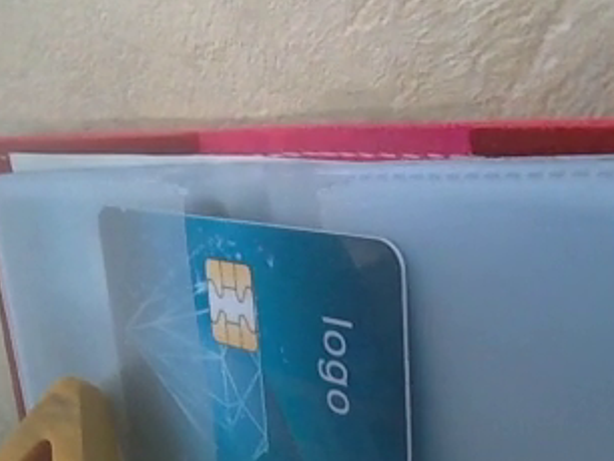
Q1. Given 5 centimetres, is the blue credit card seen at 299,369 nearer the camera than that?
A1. No.

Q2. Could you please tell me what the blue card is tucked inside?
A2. A clear plastic sleeve

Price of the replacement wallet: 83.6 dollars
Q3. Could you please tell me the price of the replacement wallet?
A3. The replacement wallet is priced at 83.6 dollars.

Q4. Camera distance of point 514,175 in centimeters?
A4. 7.1 centimetres.

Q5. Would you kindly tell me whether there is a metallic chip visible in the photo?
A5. Yes, a metallic chip is visible.

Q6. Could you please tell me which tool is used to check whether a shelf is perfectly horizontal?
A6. A spirit level

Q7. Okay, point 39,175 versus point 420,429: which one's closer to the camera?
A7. Point 420,429.

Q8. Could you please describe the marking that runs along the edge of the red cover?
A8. A line of light stitching

